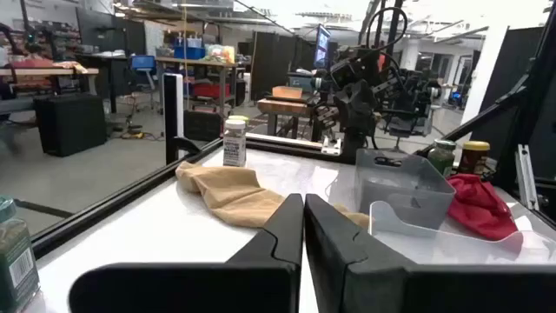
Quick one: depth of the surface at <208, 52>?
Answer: Around 4.26 m.
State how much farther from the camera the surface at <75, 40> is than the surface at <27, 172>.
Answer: Roughly 1.05 m.
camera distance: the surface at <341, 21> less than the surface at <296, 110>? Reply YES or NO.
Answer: NO.
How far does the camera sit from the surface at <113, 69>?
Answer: Depth: 4.10 m.
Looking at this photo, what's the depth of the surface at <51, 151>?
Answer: 2.89 m, roughly.
